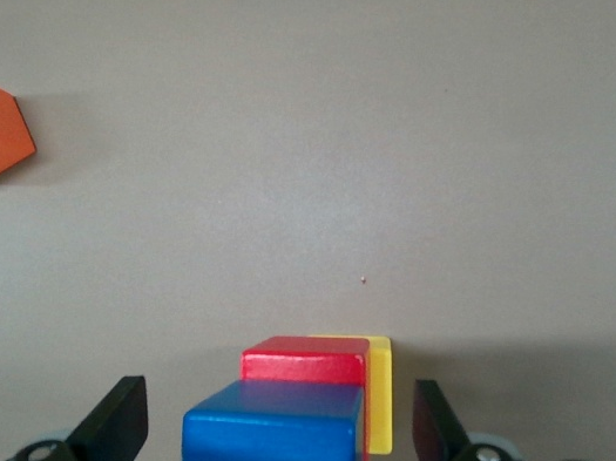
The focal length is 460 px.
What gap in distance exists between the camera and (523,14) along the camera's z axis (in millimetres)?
272

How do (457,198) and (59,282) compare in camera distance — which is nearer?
(457,198)

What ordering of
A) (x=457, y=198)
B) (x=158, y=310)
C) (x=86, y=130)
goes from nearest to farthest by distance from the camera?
(x=457, y=198)
(x=158, y=310)
(x=86, y=130)

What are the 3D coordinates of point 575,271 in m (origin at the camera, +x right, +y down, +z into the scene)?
(0.152, 0.023, 0.254)

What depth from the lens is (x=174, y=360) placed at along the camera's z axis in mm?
288

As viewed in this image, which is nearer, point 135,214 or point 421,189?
point 421,189

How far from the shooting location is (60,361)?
30.1 cm

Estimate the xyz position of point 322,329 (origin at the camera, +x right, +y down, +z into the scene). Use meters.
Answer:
(0.009, 0.059, 0.274)

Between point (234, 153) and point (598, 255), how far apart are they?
22.6 cm

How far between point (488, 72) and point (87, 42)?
27.4cm

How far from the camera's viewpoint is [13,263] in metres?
0.315

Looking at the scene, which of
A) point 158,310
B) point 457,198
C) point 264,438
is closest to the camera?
point 264,438

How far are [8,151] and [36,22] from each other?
4.04 inches

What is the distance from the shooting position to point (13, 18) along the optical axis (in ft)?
1.098

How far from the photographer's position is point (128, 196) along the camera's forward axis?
305 millimetres

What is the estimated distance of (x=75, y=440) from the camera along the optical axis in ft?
0.378

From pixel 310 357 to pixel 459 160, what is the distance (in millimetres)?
159

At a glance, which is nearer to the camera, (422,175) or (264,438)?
(264,438)

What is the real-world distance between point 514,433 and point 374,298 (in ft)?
0.350

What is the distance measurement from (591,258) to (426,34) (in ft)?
0.545

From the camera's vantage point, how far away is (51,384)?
0.987 ft

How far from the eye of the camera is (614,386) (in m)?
0.245

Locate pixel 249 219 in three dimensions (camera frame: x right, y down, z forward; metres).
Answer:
(-0.037, -0.007, 0.289)
